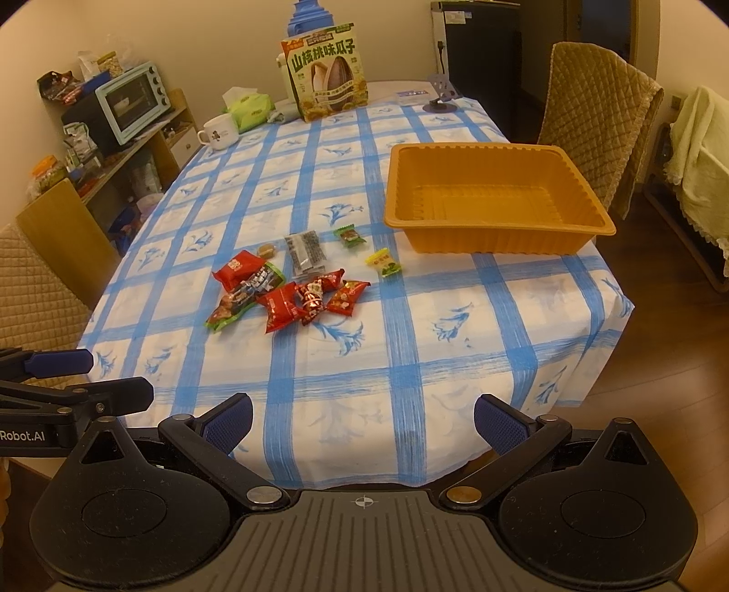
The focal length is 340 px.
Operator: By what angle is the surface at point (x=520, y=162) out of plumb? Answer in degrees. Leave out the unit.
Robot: 14
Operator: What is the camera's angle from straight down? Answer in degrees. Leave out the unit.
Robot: 42
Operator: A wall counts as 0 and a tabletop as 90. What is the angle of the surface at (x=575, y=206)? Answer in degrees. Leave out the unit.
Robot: 15
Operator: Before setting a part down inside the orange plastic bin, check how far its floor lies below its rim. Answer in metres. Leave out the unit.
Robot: 0.064
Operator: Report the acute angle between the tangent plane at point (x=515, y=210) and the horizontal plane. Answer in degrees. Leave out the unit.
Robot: 0
